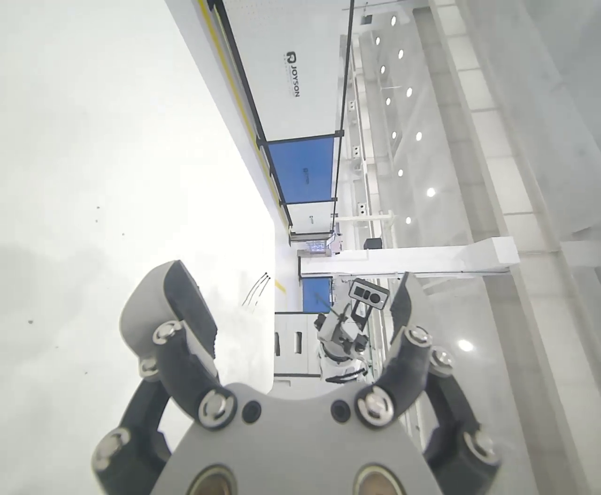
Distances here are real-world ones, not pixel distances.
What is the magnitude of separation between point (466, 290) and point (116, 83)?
437.9 cm

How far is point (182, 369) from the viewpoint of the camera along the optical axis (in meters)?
0.068

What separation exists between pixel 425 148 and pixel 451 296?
9.164 feet

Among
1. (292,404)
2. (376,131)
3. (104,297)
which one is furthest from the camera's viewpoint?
(376,131)

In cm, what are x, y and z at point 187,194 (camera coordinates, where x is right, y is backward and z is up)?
(-14.9, -30.0, 9.3)

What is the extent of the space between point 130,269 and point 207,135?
260 mm

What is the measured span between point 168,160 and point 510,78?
457.6 centimetres

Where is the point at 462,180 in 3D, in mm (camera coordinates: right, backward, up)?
(2666, -3386, 1294)

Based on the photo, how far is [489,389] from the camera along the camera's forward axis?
290.3cm

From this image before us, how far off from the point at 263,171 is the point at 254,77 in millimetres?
950

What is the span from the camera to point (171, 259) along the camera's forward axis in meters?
0.267

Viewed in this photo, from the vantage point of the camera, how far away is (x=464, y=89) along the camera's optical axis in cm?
311.9

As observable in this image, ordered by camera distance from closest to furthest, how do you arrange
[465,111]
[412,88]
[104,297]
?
[104,297], [465,111], [412,88]

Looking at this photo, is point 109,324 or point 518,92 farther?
point 518,92

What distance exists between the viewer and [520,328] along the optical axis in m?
2.577

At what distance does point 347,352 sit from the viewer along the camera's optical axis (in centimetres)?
34.9

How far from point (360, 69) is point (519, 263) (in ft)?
19.333

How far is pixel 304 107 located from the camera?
1897 millimetres

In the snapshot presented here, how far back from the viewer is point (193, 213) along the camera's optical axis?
0.313 metres

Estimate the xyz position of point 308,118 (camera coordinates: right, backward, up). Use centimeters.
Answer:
(12.7, -200.4, 133.0)

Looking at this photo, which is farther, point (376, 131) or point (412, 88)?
point (376, 131)

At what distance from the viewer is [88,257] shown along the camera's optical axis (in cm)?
16.7

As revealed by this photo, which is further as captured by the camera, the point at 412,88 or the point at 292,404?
the point at 412,88
